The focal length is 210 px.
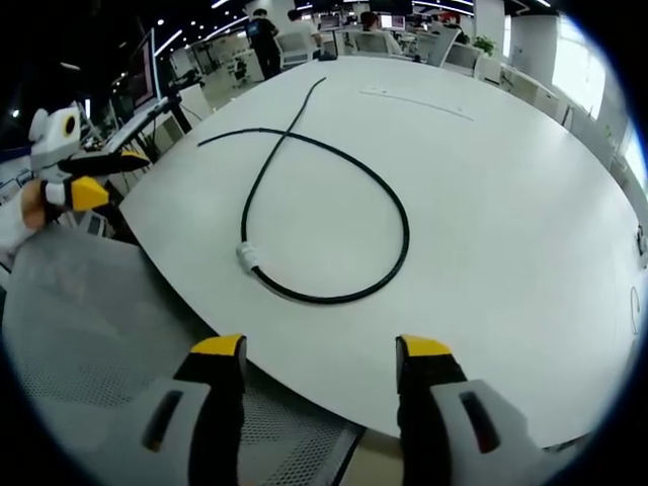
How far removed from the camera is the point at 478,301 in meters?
0.166

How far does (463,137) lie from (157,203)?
2.017ft

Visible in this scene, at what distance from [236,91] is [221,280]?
4627 millimetres

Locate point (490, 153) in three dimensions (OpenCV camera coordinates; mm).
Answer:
(304, -166, 274)

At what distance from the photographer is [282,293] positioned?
0.664 ft

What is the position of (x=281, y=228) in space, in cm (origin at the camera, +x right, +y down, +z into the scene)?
(-4.9, -1.9, 24.6)

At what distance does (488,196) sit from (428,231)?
126mm

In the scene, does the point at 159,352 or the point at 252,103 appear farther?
the point at 252,103

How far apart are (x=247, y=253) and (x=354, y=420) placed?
7.60 inches

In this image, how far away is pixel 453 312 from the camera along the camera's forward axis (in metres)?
0.167

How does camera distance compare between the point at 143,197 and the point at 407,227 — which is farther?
the point at 143,197

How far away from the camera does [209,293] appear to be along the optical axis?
0.215m

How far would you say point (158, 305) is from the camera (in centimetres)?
20.9

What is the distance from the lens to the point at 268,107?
0.464m

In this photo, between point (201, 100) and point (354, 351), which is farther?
point (201, 100)

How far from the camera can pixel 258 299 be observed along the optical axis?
0.670 ft

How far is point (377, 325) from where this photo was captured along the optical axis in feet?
0.575
